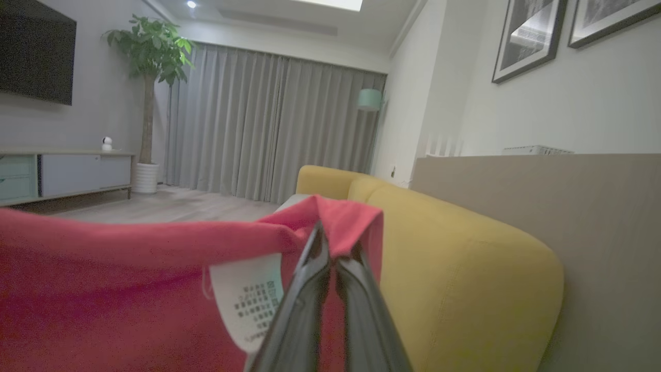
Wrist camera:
Kindly provide the distance between the surface at column 251, row 156 and the surface at column 344, row 55. It comes to 191.0 cm.
What is the distance between the camera and the surface at column 251, row 156? It's roughly 369.6 cm from the lens.
Is the separation between the surface at column 452, row 312 and the camera under 30 cm? True or false? false
